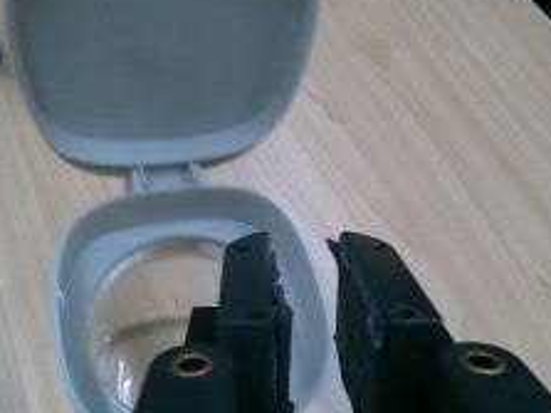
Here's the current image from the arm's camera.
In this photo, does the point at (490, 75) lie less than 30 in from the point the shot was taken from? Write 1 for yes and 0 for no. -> 1
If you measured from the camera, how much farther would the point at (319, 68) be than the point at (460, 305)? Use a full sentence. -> The camera's distance to the point at (319, 68) is greater than its distance to the point at (460, 305) by 3.2 in.
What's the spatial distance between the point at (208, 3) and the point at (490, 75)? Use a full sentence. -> A straight line from the point at (208, 3) to the point at (490, 75) would be 12.6 in long.
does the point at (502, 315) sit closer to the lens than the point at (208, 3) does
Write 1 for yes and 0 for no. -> 0
